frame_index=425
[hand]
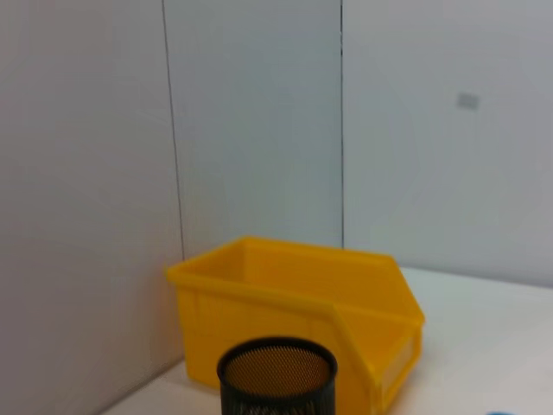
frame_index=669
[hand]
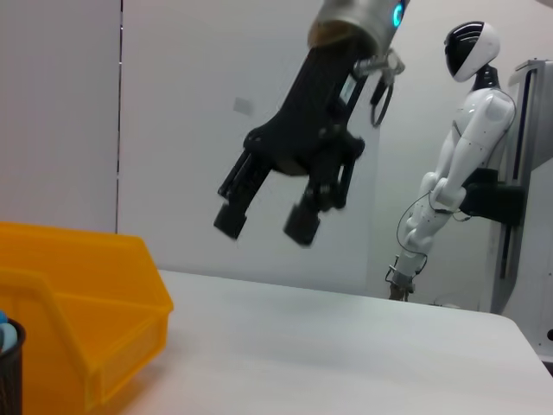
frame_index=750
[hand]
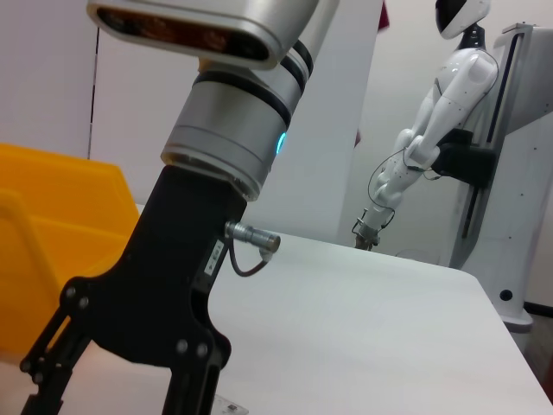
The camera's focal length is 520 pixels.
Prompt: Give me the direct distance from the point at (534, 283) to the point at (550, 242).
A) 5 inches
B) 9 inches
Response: B

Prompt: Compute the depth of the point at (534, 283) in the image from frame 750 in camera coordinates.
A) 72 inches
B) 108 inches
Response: B

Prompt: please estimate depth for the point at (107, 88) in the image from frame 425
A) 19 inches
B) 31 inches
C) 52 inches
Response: A

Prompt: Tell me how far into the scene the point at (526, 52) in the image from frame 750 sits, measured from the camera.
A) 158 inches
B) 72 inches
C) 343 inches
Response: B

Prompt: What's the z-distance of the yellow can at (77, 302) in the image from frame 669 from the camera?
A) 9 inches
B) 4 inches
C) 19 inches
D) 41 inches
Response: C

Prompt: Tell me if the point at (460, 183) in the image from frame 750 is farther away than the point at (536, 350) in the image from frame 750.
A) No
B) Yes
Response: A

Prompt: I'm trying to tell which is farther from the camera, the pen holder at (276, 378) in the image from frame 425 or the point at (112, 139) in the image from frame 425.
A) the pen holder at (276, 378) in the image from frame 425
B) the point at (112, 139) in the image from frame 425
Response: B

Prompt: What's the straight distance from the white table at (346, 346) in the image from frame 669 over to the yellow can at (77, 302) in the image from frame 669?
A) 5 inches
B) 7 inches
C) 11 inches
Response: C

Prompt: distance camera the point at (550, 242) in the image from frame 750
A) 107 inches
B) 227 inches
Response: A

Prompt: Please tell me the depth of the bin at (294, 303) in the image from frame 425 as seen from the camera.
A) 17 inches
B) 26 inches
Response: A

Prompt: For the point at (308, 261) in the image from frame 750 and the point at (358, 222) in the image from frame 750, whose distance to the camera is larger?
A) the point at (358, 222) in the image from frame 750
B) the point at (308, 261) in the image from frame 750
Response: A

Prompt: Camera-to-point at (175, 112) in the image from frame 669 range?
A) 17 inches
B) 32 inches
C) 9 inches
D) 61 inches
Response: B

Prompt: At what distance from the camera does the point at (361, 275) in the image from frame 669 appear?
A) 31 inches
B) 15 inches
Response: A

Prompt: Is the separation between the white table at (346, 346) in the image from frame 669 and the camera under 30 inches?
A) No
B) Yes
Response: B

